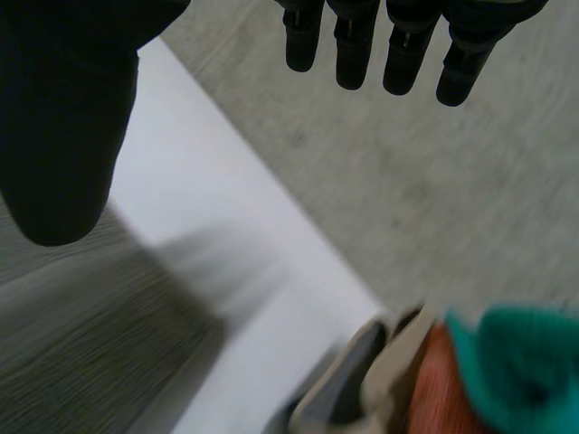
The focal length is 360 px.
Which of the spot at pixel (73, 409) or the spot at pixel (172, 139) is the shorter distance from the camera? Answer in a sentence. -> From the camera's viewpoint, the closer of the spot at pixel (73, 409) and the spot at pixel (172, 139) is the spot at pixel (73, 409).
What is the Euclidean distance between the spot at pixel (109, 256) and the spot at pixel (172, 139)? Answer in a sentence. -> Between the spot at pixel (109, 256) and the spot at pixel (172, 139), the distance is 203 mm.
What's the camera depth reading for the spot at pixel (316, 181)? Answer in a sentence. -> Along the camera's viewing axis, the spot at pixel (316, 181) is 576 mm out.
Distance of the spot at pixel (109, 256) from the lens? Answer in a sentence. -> The estimated depth of the spot at pixel (109, 256) from the camera is 229 mm.
